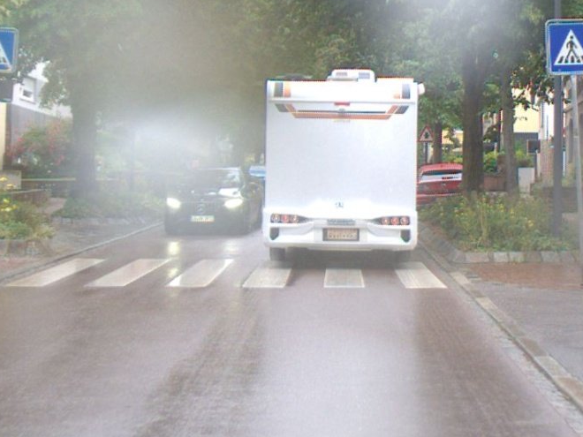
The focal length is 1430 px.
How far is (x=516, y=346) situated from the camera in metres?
11.8

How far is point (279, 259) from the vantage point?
2040 centimetres

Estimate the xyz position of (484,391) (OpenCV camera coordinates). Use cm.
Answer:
(129, 110, 954)

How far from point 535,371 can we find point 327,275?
9370 mm

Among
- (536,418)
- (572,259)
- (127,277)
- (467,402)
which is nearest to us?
(536,418)

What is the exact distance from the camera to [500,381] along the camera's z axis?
9898 mm

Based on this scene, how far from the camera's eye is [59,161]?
186ft

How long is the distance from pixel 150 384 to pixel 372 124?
35.2ft

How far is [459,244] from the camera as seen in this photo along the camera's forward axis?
2390 centimetres

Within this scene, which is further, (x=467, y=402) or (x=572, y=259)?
(x=572, y=259)

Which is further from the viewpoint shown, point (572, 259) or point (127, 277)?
point (572, 259)

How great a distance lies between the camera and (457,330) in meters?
12.7

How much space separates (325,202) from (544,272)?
3.22 metres

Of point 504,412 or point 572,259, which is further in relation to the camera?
point 572,259

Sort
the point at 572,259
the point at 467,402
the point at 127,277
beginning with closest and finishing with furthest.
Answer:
the point at 467,402 → the point at 127,277 → the point at 572,259

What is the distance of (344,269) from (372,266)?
19.8 inches

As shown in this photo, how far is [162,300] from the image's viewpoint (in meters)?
15.8

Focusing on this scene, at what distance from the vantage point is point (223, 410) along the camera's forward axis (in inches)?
348

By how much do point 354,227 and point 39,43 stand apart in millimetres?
13729

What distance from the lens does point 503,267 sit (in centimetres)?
2079

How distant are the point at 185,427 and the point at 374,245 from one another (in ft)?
39.2

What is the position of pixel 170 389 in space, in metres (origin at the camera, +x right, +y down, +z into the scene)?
(-0.81, 1.09, 9.63)

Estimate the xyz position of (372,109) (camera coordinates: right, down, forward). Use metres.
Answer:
(1.15, -1.47, 20.26)
